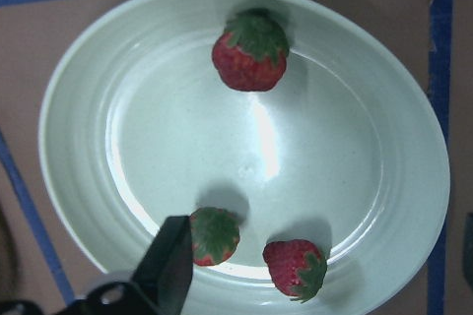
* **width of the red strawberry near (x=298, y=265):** 3.0 centimetres
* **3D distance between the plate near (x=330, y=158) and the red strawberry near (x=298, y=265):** 6.1 centimetres
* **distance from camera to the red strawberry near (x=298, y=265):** 24.4 centimetres
